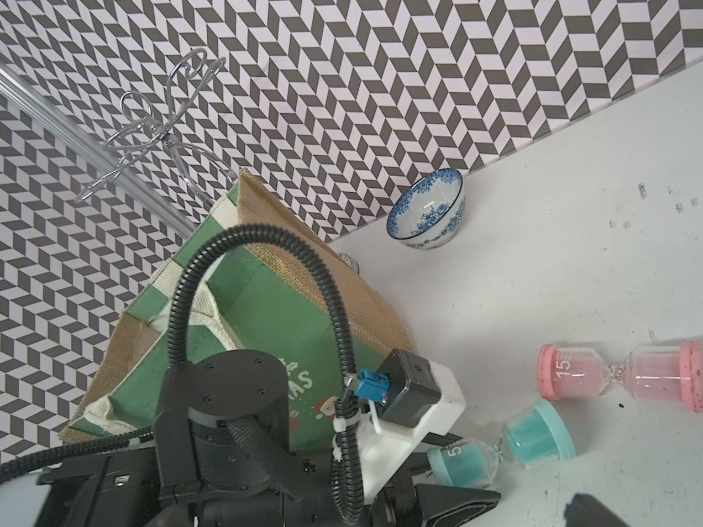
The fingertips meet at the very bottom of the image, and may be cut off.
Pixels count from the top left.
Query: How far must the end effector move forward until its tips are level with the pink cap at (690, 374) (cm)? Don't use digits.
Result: Thirteen centimetres
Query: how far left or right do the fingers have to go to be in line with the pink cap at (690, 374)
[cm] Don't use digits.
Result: Twenty-one centimetres to the right
